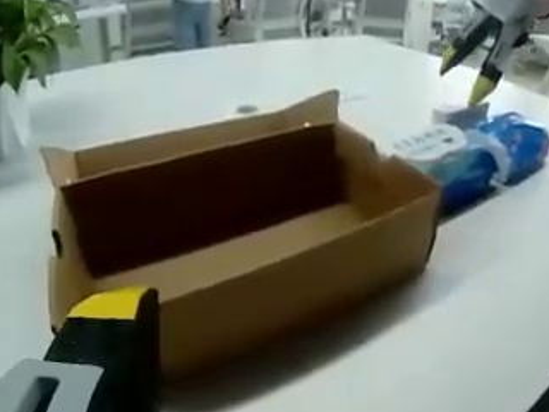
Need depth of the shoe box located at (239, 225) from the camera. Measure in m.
0.373 m
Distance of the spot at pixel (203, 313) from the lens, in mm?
206 mm
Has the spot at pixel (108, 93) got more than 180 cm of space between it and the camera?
nope
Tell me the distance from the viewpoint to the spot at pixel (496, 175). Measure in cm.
39.0 cm
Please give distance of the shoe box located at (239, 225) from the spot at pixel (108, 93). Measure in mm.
578 mm
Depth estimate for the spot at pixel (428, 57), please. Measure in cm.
97.3 cm
